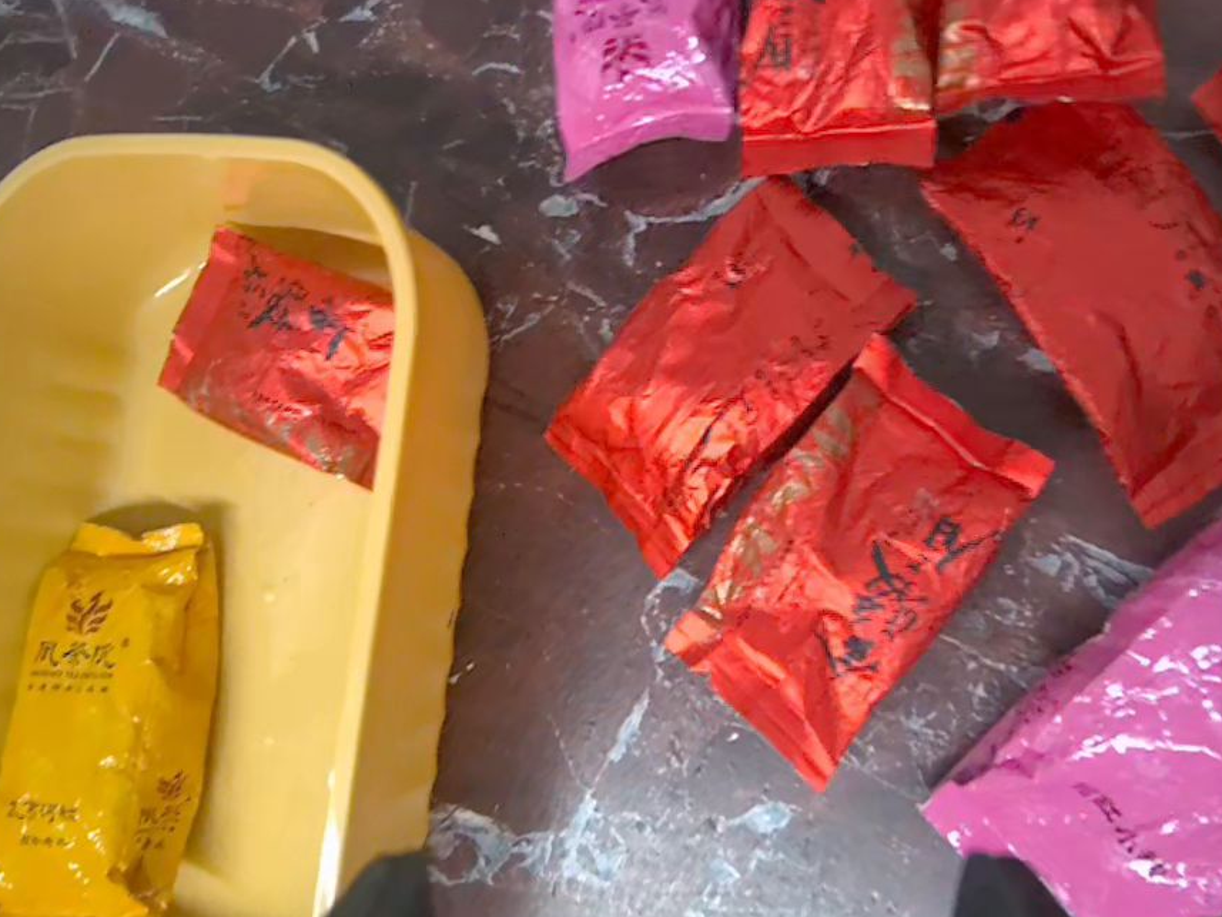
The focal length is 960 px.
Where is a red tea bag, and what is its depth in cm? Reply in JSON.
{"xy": [877, 521], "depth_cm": 23.7}
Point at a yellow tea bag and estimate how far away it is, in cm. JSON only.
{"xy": [117, 675], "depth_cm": 29.0}
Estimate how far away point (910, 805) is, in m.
0.254
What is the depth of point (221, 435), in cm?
32.8
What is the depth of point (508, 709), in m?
0.289
